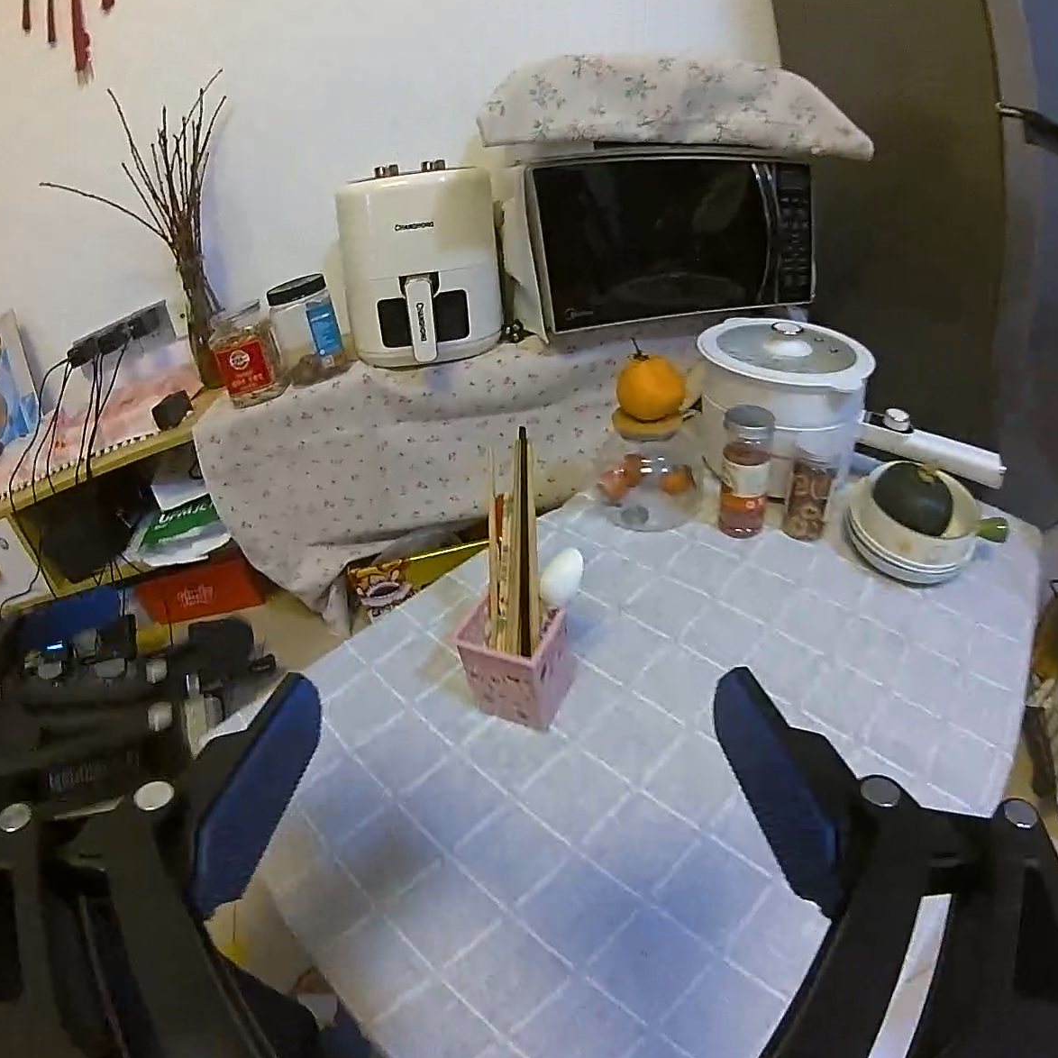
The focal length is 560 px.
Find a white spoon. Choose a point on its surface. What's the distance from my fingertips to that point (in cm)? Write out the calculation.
Where the fingertips would meet: pixel (523, 686), depth ~ 12.9 cm
White spoon: pixel (560, 575), depth ~ 43.7 cm
Ahead = object depth - fingertip depth = 43.7 - 12.9 = 30.8 cm
Right of the fingertips ~ 3.2 cm
Down from the fingertips ~ -0.4 cm
Straight-line distance = sqrt(ahead**2 + right**2 + down**2) = sqrt(30.8**2 + 3.2**2 + (-0.4)**2) = 31.0 cm
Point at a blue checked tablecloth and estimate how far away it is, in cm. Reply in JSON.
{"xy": [664, 794], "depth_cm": 39.9}
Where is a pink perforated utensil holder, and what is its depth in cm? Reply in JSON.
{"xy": [517, 663], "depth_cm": 40.8}
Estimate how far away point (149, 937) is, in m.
0.044
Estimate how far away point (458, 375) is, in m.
0.795
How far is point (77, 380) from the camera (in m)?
0.836
